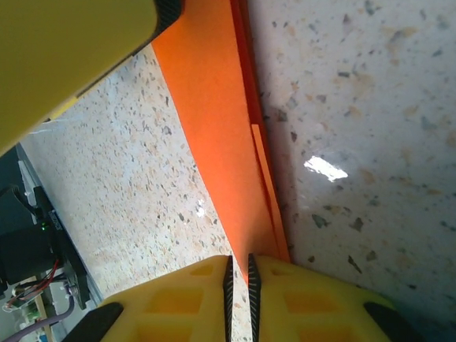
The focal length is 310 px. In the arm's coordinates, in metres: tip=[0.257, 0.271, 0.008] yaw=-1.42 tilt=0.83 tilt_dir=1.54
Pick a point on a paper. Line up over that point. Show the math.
Paper: at (220, 120)
Going straight down, the gripper lands at: (253, 263)
Error right in the picture ~ -0.013 m
Error up in the picture ~ 0.043 m
Picture right, in the arm's axes = (cos(yaw), sin(yaw)) = (cos(-1.42), sin(-1.42)) = (0.150, -0.989)
Picture up, in the arm's axes = (-sin(yaw), cos(yaw)) = (0.989, 0.150)
Move = error right * picture right + error up * picture up = -0.013 * (0.150, -0.989) + 0.043 * (0.989, 0.150) = (0.041, 0.019) m
New position = tip + move = (0.257, 0.271) + (0.041, 0.019) = (0.298, 0.290) m
Length of the move = sqrt(0.041**2 + 0.019**2) = 0.045 m
Already lined up (within 0.02 m)? 0.045 >= 0.02, so no
